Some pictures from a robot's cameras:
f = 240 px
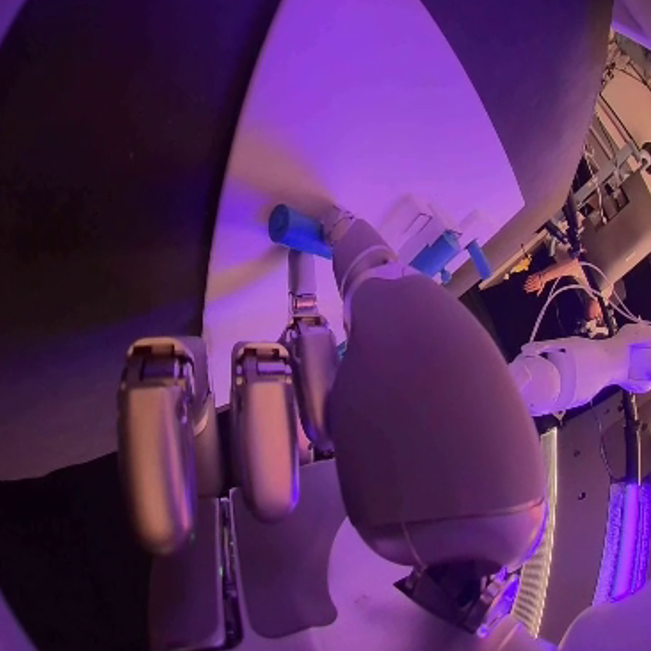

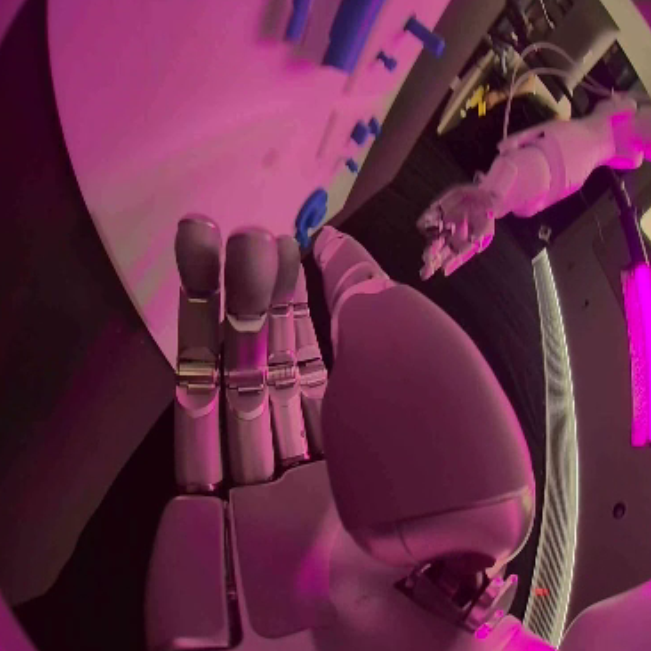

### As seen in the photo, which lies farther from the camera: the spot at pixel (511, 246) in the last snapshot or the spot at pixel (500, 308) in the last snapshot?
The more distant is the spot at pixel (511, 246) in the last snapshot.

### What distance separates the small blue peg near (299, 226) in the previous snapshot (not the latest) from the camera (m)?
Maybe 0.106 m.

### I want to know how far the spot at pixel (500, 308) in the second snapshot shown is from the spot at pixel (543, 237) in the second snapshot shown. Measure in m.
I get 1.606 m.

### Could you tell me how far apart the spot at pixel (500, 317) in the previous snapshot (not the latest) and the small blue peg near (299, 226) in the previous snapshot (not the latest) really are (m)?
approx 2.822 m

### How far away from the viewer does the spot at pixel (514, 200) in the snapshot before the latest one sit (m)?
Maybe 0.229 m.

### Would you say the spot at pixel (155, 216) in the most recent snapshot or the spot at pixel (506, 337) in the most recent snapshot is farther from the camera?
The spot at pixel (506, 337) in the most recent snapshot is further away.

